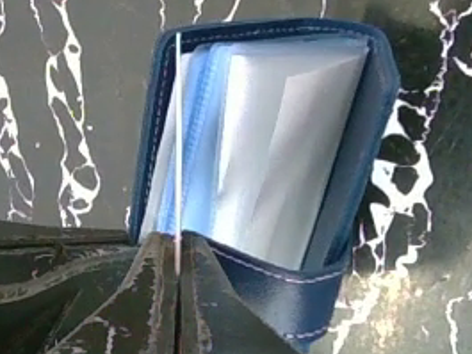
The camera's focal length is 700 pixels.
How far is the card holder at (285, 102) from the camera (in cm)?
20.8
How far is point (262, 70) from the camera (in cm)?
19.0
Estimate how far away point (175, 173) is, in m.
0.193
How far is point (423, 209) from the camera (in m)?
0.243
